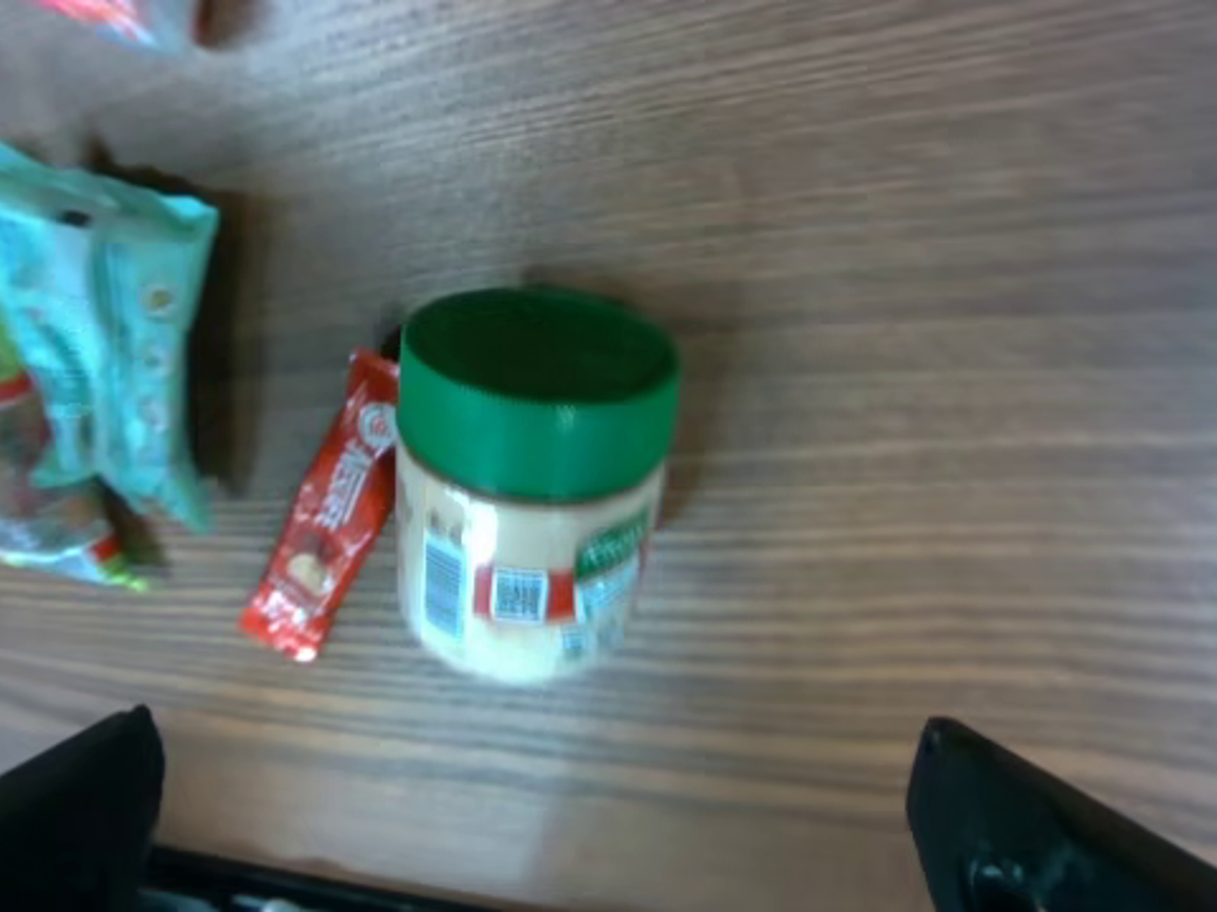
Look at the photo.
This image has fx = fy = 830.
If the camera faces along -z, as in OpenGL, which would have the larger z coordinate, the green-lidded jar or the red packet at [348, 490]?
the green-lidded jar

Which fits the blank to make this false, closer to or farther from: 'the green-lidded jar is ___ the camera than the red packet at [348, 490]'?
farther from

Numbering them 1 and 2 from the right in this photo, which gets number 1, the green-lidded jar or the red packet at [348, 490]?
the green-lidded jar

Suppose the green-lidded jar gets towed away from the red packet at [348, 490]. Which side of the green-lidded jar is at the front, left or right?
right

